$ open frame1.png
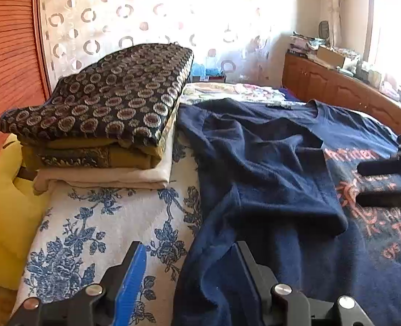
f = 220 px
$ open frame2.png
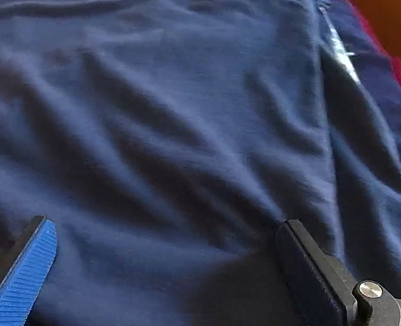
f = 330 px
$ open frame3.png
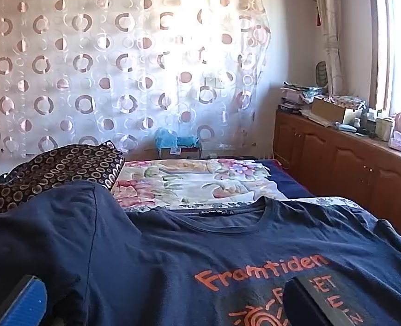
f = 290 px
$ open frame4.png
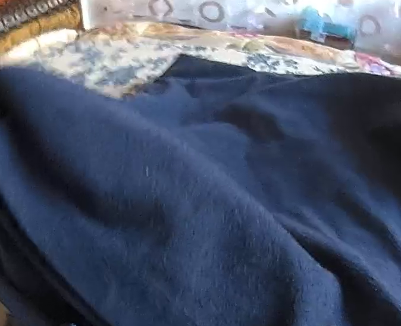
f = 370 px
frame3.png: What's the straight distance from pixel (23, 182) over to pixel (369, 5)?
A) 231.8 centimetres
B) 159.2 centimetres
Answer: A
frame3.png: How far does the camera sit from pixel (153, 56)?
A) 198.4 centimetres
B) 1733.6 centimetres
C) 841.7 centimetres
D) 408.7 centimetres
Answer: A
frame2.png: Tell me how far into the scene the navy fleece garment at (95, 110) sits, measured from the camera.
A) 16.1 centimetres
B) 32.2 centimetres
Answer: A
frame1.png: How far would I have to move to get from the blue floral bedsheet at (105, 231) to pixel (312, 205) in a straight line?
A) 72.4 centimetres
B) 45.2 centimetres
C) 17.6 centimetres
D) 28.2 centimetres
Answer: C
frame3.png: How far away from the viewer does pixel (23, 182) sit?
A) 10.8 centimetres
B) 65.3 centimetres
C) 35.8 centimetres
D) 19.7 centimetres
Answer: C
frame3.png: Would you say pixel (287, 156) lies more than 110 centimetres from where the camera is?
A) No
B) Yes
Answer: B
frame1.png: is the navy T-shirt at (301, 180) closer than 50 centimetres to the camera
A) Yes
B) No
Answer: A
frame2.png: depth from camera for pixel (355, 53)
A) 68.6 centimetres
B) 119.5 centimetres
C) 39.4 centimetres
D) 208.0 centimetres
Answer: A
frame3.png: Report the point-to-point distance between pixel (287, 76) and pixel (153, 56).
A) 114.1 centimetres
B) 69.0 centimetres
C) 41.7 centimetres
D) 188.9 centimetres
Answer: A
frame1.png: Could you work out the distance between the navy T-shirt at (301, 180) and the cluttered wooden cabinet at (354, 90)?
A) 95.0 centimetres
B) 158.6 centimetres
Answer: B
